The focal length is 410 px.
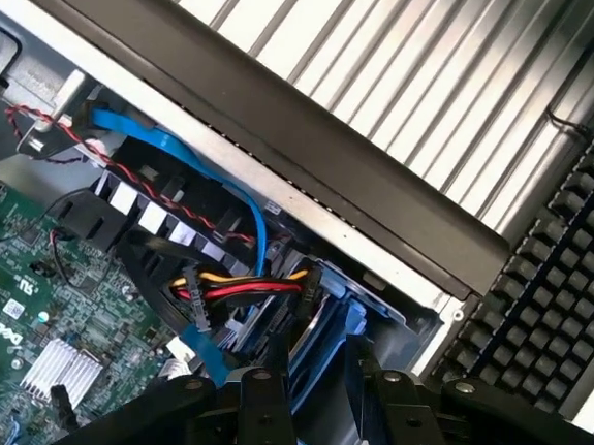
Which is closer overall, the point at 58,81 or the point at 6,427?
the point at 58,81

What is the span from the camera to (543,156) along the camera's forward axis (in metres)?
0.372

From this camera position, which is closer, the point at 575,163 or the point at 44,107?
the point at 44,107

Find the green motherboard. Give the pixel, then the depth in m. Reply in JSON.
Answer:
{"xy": [30, 302], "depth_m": 0.308}

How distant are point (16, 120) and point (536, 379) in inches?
16.82

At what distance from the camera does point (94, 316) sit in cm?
31.3

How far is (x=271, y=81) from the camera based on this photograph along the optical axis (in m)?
0.177

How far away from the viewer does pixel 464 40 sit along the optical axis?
1.216 feet

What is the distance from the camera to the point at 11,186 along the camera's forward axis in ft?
1.036

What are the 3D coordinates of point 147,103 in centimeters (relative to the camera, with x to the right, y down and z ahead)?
(-6.3, -5.0, 17.0)

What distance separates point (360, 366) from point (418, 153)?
0.278 meters

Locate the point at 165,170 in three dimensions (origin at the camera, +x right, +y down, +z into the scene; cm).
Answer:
(-7.6, -3.0, 23.6)

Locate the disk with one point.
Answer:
[356,327]

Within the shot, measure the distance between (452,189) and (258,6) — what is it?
0.233 metres

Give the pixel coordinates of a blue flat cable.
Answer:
(193, 159)

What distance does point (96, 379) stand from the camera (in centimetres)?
31.1

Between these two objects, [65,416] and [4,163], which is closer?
[65,416]

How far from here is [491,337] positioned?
329 millimetres

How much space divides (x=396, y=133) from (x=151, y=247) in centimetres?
24.4

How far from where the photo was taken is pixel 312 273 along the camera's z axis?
0.565 ft
